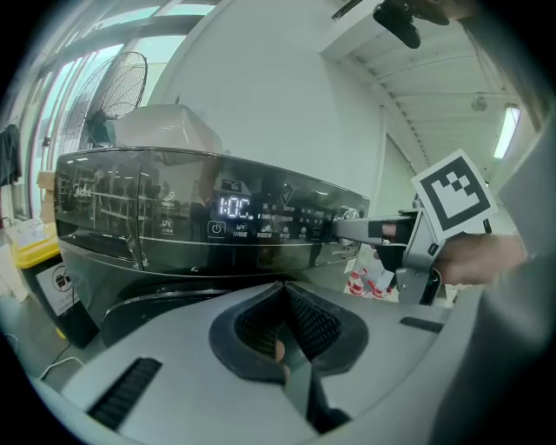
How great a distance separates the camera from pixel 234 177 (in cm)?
12.5

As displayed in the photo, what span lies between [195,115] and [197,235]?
202mm

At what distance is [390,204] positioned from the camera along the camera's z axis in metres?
2.086

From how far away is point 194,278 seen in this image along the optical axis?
122mm

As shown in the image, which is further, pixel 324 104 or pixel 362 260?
pixel 362 260

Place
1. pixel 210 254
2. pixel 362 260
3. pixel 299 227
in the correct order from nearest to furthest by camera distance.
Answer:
pixel 210 254
pixel 299 227
pixel 362 260

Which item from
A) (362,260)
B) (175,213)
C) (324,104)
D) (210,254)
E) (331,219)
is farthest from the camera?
(362,260)

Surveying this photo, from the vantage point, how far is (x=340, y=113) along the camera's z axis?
0.982 metres

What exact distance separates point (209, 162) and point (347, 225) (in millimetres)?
187

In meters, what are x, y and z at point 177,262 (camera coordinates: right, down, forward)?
(-0.107, 0.044, 0.112)

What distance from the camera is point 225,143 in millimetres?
712

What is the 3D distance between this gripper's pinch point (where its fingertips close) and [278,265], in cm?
5.9

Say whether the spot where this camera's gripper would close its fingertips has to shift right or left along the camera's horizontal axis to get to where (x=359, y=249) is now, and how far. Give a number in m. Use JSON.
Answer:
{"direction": "right", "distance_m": 0.172}

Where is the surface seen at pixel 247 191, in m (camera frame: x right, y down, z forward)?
(-0.035, -0.030, 0.133)

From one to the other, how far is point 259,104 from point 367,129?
1.303 meters

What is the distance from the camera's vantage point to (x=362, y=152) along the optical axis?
1232mm

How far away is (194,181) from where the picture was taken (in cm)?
10.8

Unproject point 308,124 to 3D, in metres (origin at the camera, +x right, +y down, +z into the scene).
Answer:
(0.224, -0.763, 0.895)

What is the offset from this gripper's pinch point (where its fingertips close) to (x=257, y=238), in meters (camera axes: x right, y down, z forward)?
(-0.034, -0.033, 0.038)

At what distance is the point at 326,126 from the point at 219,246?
4.177ft

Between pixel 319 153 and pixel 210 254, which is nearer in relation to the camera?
pixel 210 254

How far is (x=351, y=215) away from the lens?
19.5 centimetres

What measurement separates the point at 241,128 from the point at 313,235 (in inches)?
34.16

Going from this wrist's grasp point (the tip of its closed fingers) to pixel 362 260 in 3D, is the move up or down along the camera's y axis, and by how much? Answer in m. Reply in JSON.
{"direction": "down", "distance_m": 0.341}

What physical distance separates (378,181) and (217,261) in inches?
77.82

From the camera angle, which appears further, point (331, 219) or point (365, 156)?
point (365, 156)

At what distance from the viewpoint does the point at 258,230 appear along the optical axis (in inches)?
5.76
